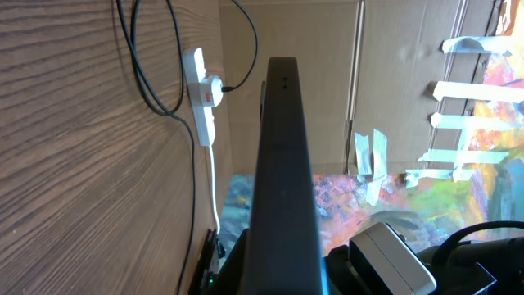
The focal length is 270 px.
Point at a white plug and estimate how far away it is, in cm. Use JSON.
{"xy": [205, 86], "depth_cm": 50.6}
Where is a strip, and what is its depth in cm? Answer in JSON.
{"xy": [481, 156], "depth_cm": 105.4}
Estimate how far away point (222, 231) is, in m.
1.192
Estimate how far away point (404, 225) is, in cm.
119.9
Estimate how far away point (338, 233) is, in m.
1.216
